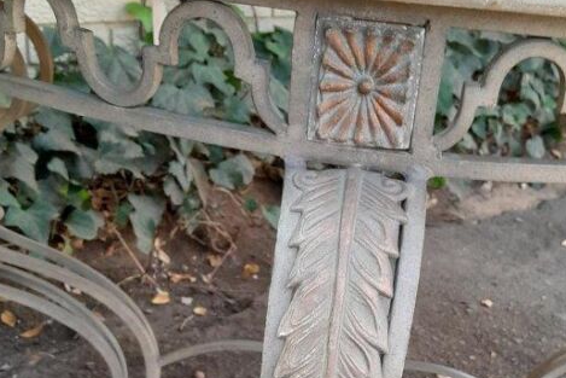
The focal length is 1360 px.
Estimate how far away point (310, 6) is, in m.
1.040
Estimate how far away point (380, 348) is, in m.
1.116
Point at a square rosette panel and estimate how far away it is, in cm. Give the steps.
Pixel: (366, 82)
Edges: (360, 146), (371, 22)
Span in the image = √((371 - 360)² + (146 - 22)²) = 124 px
Physical span ≈ 9.7 cm
Distance from the camera = focal length × physical span / span in the image = 1360 × 9.7 / 124 = 106.4 cm
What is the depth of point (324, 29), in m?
1.045
